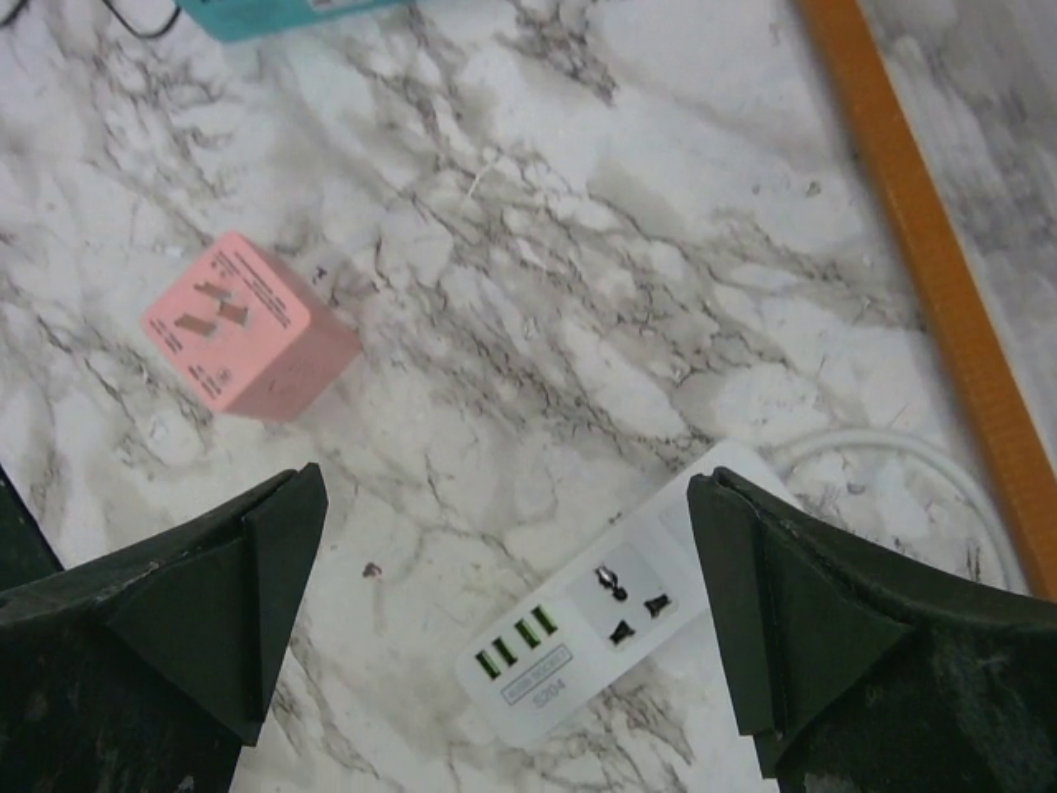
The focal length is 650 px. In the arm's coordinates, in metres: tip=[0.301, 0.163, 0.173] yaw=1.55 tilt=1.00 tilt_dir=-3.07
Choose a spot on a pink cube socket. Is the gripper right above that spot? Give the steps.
Pink cube socket: at (240, 326)
Where the gripper would land: (573, 483)
Offset right in the image ≈ -0.134 m
Offset up in the image ≈ 0.068 m
Image right, in the arm's axes = (cos(yaw), sin(yaw)) = (cos(1.55), sin(1.55)) = (0.021, 1.000)
Image up, in the arm's axes = (-sin(yaw), cos(yaw)) = (-1.000, 0.021)
Move = offset right × image right + offset up × image up = -0.134 × (0.021, 1.000) + 0.068 × (-1.000, 0.021) = (-0.071, -0.133) m
Goal = tip + move = (0.301, 0.163) + (-0.071, -0.133) = (0.230, 0.030) m
Distance to move = √((-0.071)² + (-0.133)²) = 0.151 m
Lined up (within 0.02 m)? 0.151 ≥ 0.02, so no
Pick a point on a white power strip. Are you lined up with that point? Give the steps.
White power strip: at (621, 598)
Where the gripper would land: (573, 483)
Offset right in the image ≈ 0.022 m
Offset up in the image ≈ -0.047 m
Image right, in the arm's axes = (cos(yaw), sin(yaw)) = (cos(1.55), sin(1.55)) = (0.021, 1.000)
Image up, in the arm's axes = (-sin(yaw), cos(yaw)) = (-1.000, 0.021)
Move = offset right × image right + offset up × image up = 0.022 × (0.021, 1.000) + (-0.047) × (-1.000, 0.021) = (0.047, 0.021) m
Goal = tip + move = (0.301, 0.163) + (0.047, 0.021) = (0.348, 0.184) m
Distance to move = √(0.047² + 0.021²) = 0.051 m
Lined up (within 0.02 m)? 0.051 ≥ 0.02, so no
